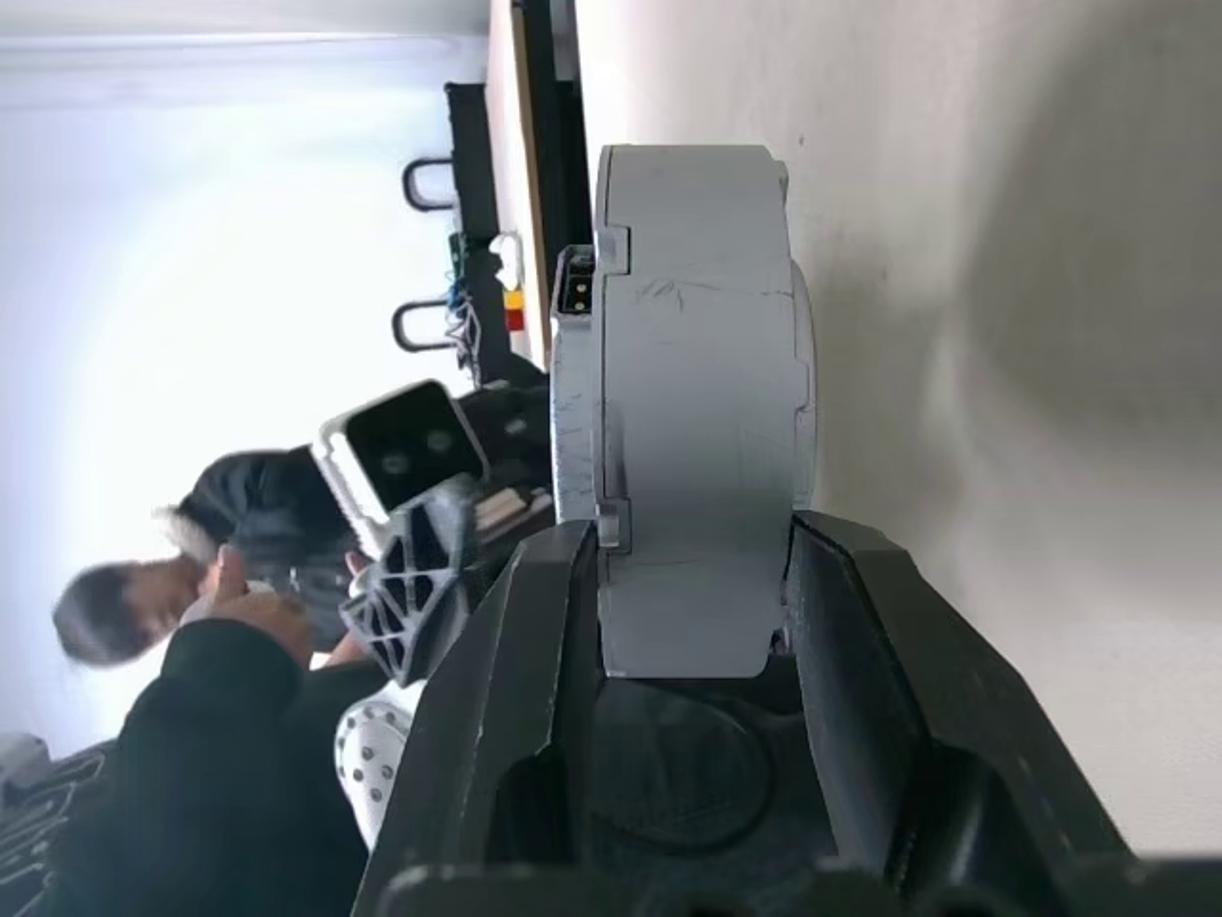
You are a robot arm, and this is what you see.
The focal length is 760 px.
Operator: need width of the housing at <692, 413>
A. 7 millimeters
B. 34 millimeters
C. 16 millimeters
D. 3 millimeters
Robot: B.
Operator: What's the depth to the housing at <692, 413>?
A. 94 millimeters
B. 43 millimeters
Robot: A.
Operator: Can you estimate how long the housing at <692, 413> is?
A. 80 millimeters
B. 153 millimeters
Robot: A.
